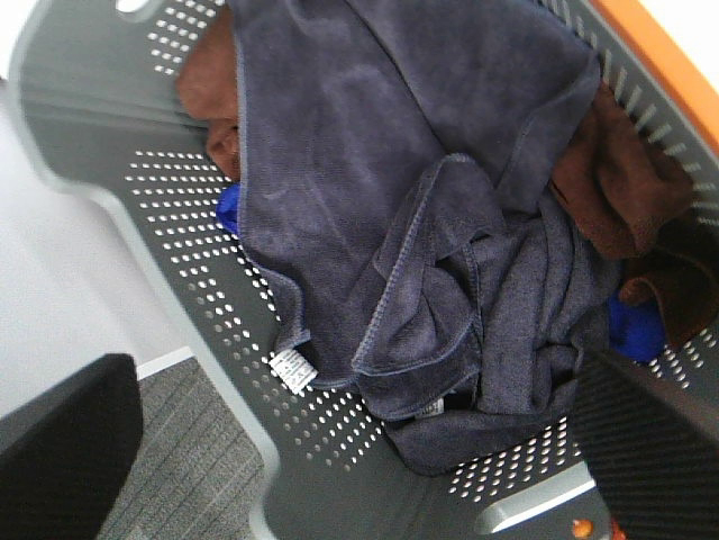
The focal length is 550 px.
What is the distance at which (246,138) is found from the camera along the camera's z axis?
39.9cm

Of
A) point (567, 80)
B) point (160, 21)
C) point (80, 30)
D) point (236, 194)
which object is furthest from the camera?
point (236, 194)

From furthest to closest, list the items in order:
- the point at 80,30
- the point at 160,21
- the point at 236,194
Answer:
1. the point at 236,194
2. the point at 160,21
3. the point at 80,30

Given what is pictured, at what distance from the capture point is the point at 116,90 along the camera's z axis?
376 mm

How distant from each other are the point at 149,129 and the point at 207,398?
1.227m

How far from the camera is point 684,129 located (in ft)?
0.704

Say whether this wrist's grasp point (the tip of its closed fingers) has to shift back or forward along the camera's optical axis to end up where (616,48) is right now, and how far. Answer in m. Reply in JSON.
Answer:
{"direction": "forward", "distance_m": 0.107}

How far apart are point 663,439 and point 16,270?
0.470 metres

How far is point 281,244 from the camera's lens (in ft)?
1.312

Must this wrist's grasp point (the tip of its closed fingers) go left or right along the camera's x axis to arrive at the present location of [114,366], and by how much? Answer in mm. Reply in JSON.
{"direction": "left", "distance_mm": 47}

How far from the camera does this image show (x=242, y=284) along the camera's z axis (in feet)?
1.256

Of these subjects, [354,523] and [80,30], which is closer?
[354,523]

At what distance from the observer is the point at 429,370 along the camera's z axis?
0.366m

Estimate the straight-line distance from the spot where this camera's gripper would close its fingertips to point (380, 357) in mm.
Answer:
206

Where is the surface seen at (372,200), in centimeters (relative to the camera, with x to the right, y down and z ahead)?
(1.1, -3.2, 39.6)

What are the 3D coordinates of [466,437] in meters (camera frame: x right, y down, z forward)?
(0.067, 0.118, 0.344)

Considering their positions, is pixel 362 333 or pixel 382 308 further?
pixel 362 333

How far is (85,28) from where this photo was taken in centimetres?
33.4

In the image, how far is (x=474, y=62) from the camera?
346 mm

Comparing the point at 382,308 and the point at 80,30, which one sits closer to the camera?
the point at 382,308

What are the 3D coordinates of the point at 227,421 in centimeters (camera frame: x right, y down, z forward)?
(-34.5, 46.6, 148.0)

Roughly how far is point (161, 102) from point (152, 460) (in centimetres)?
146.8

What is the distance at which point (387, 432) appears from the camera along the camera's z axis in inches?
14.63

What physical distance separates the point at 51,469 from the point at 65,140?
0.975 ft

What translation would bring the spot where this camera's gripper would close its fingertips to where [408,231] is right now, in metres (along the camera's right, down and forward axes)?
(0.029, -0.040, 0.192)

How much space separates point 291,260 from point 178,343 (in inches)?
6.38

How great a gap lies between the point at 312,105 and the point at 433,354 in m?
0.189
